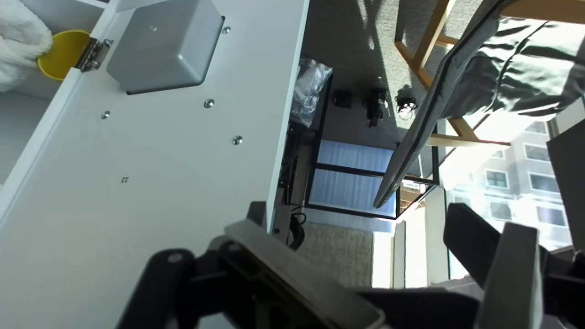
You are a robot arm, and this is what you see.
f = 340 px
How far away from the viewer does the spot at (422, 249) sit? I need it in millimeters. No need to be exact. Tell me briefly.
Close to 3108 mm.
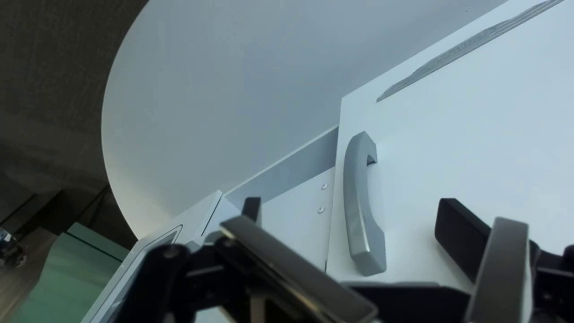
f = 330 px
How far away from the viewer does the spot at (30, 116) sit? I need it in millimeters. No need to be exact. Tell me briefly.
Close to 1581 mm.
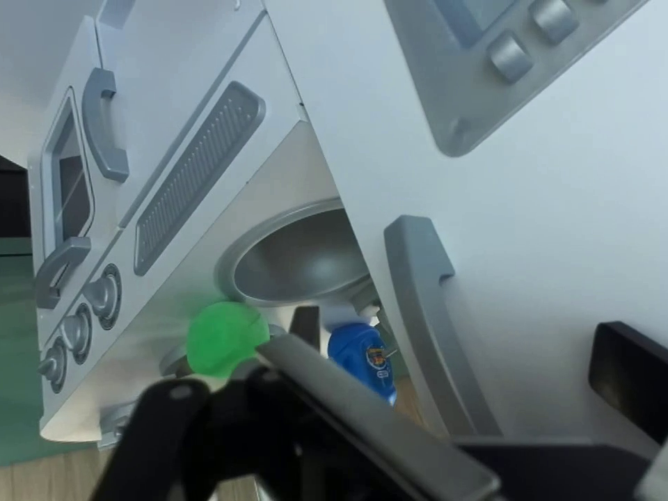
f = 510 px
How far away from the viewer does the spot at (121, 188) sit? I need it in millimeters. No need to be exact. Tell me briefly.
Close to 473 mm.
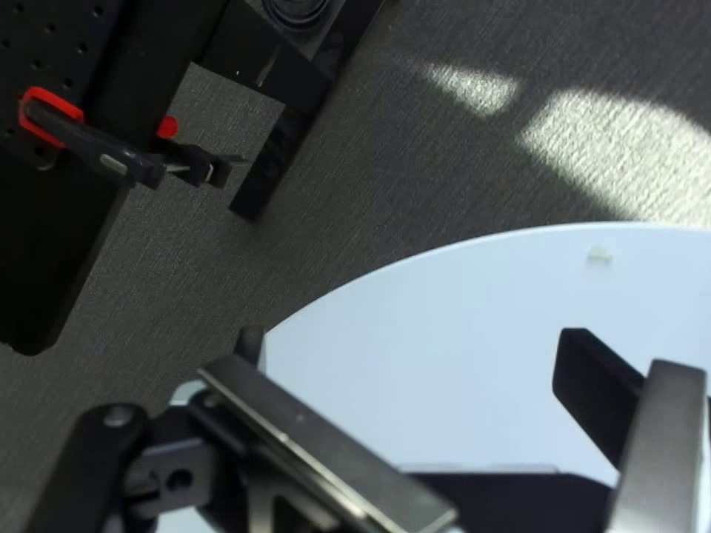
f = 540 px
How far away from the viewer does the spot at (438, 149) sit? I need it in millimeters. No need to be exact. Tell me briefly.
Close to 1159 mm.
